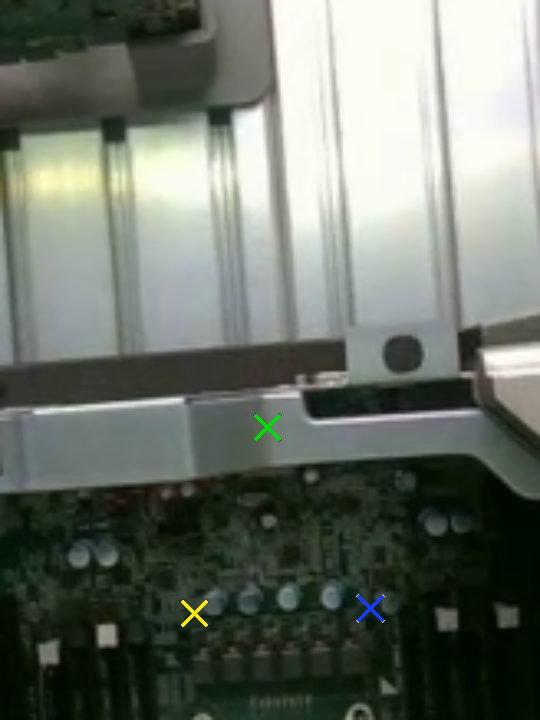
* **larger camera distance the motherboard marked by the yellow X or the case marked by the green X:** motherboard
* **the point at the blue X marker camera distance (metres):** 0.351
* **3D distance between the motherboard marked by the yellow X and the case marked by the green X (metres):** 0.155
